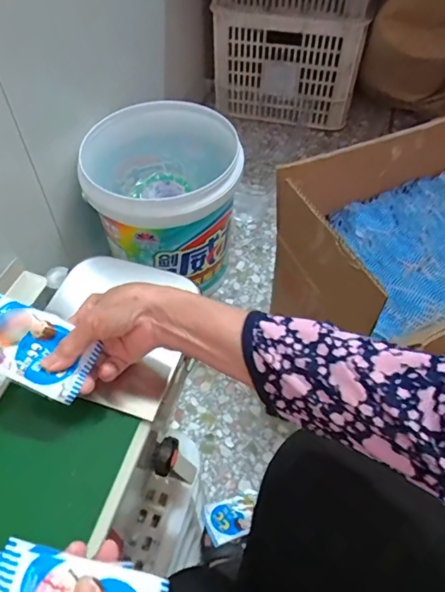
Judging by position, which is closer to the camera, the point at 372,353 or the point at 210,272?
the point at 372,353

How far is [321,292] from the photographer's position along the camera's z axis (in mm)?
729

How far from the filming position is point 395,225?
0.798 meters

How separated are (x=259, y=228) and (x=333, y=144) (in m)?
0.423

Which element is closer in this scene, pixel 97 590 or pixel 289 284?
pixel 97 590

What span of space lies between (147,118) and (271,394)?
27.72 inches

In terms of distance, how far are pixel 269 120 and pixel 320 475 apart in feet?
4.047

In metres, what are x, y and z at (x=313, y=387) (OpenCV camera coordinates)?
(0.061, 0.062, 0.326)

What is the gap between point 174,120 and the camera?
895 mm

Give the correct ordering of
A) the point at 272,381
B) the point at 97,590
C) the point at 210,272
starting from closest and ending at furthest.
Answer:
the point at 97,590 < the point at 272,381 < the point at 210,272

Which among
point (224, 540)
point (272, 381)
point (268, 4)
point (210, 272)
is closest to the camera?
point (272, 381)

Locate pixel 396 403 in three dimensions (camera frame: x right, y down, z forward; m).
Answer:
(0.107, 0.066, 0.299)

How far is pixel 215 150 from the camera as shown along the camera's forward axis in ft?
3.044

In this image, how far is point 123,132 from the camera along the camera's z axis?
0.900 metres

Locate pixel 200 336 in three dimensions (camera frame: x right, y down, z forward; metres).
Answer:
(-0.018, 0.032, 0.372)

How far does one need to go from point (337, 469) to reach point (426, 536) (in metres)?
0.075

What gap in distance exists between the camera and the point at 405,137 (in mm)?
764

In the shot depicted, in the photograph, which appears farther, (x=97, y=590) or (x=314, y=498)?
(x=314, y=498)

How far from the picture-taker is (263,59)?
1.288 m

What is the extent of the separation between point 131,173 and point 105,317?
0.749 metres

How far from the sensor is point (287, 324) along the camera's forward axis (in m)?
0.350

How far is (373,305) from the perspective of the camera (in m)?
0.612

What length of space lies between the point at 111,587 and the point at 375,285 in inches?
17.34
